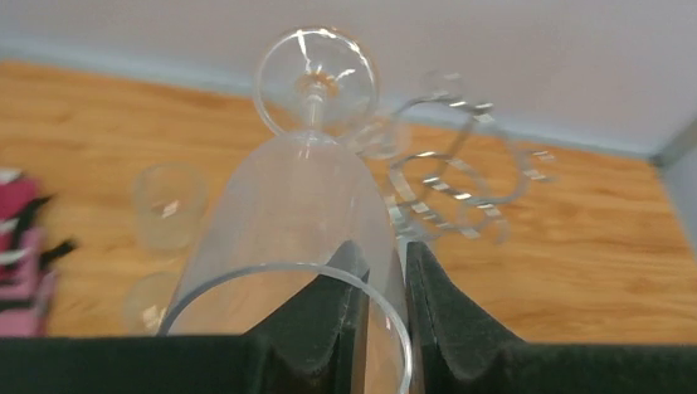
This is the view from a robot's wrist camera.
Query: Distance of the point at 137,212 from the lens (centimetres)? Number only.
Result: 66.1
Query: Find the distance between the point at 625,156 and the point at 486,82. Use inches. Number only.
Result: 14.0
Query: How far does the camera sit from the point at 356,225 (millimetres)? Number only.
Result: 138
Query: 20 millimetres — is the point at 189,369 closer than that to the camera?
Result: no
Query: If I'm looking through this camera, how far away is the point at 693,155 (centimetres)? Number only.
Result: 100.5
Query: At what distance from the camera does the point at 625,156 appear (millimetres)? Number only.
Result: 1007
